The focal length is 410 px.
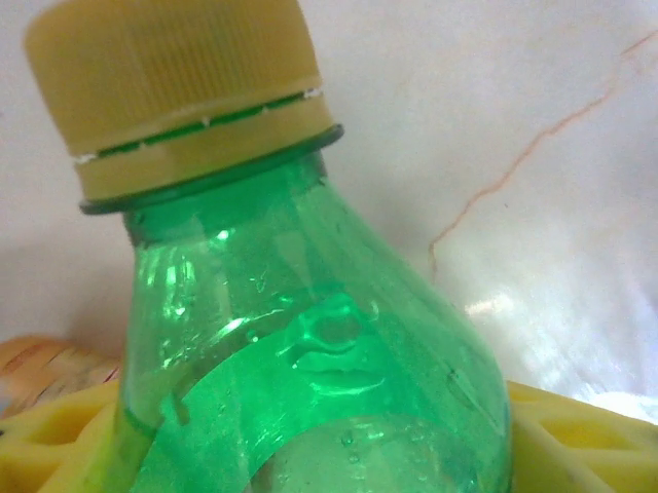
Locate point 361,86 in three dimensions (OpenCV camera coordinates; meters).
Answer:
(0.010, -0.044, 0.112)

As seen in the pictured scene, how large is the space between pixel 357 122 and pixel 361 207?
2.5 centimetres

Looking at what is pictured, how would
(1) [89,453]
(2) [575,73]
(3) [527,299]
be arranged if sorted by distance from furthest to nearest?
(3) [527,299], (2) [575,73], (1) [89,453]

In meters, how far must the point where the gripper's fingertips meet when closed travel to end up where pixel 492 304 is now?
0.066

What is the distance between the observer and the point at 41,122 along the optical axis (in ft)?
0.393

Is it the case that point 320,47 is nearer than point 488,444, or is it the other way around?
point 488,444

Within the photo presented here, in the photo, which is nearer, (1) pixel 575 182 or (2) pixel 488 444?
(2) pixel 488 444

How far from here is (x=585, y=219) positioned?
0.394 feet

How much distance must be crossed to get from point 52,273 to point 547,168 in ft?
0.531

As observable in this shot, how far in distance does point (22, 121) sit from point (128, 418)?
101 mm

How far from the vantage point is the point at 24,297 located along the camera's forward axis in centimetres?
14.1

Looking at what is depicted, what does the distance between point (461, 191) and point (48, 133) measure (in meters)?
0.125

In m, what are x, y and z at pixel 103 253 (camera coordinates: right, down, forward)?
(-0.074, 0.002, 0.133)

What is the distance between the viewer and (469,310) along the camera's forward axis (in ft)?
0.435

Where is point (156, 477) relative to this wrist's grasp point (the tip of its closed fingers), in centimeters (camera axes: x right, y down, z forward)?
(-2.7, 0.1, -3.3)

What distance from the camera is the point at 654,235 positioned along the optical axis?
0.395ft

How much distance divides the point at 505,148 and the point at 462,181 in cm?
1.5

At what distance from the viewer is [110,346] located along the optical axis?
0.145 metres

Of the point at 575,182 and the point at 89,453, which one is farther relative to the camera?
the point at 575,182

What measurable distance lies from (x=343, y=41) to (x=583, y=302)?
0.109 metres

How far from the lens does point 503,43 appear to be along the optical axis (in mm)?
106

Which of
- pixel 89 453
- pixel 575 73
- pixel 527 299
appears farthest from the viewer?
pixel 527 299

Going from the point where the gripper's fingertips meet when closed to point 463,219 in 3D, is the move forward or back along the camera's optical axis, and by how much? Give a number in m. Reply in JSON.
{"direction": "forward", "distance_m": 0.028}

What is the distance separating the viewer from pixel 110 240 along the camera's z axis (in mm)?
131

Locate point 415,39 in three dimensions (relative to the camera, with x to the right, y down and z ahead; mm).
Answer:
(24, -55, 107)

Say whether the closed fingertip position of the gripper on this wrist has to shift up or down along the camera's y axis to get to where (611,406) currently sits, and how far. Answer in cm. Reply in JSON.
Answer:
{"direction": "down", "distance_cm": 2.3}

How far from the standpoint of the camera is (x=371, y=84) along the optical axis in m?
0.111
